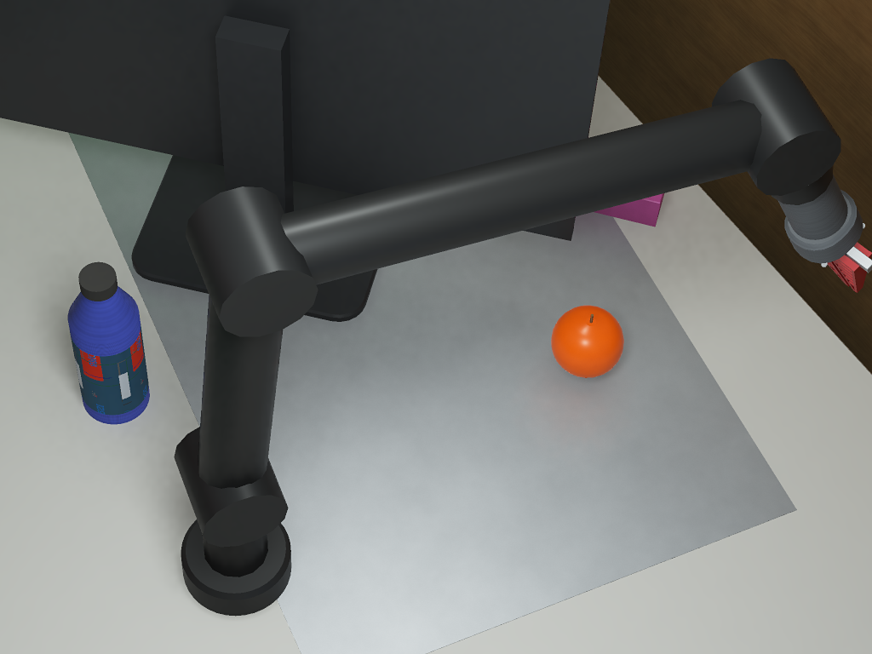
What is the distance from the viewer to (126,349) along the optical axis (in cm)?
163.9

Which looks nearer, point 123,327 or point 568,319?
point 123,327

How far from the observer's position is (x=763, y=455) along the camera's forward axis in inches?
68.09

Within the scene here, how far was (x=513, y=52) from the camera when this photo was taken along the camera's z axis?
1.576m

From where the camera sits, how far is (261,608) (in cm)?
161.4

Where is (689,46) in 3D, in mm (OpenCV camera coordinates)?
(285, -316, 2244)

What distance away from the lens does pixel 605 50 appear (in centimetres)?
241.6

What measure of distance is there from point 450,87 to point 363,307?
0.257 m

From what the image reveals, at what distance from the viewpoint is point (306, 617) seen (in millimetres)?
1618

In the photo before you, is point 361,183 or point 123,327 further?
point 361,183

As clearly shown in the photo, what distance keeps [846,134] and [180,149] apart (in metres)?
0.710

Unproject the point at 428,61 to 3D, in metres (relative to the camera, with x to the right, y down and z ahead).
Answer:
(-0.006, -0.214, 1.608)

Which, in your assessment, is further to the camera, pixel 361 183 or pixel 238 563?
pixel 361 183

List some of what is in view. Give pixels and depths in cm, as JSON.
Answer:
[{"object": "monitor", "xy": [301, 98], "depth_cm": 168.1}]

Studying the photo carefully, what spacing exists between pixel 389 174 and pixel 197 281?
20.8cm

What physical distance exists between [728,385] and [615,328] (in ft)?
0.396

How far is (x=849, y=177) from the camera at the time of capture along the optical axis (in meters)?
2.083

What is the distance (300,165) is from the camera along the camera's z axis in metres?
1.753
